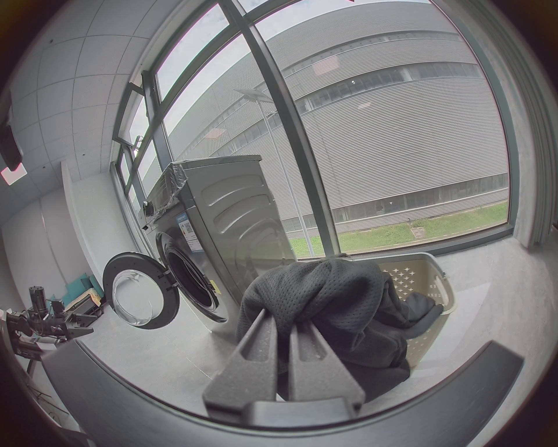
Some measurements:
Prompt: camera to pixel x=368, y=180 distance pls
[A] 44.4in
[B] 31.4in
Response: B

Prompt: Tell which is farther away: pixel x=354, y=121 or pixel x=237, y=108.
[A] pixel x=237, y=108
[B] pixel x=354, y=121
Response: A

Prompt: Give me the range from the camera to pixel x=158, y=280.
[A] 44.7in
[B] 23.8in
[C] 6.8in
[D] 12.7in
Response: B

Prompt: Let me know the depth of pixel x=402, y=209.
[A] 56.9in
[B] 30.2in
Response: B

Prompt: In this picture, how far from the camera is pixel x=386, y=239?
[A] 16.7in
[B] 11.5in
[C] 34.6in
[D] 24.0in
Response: C

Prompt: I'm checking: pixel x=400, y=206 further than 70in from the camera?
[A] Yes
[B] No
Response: B

